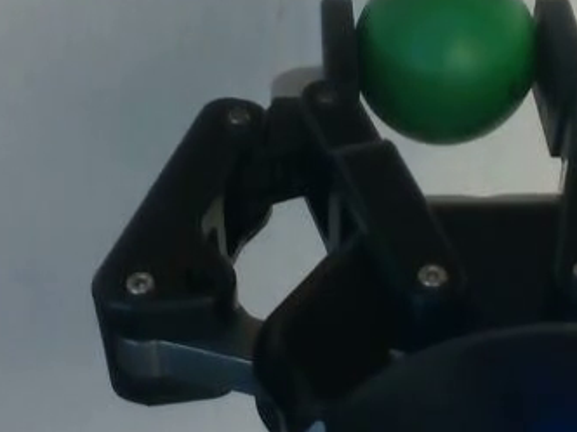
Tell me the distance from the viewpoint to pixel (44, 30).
38.8 centimetres.
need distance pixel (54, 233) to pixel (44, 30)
10.0 centimetres.
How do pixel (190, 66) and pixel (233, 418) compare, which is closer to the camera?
Pixel (190, 66).
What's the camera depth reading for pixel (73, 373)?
51.3 centimetres.
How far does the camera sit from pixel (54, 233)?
45.4 centimetres.
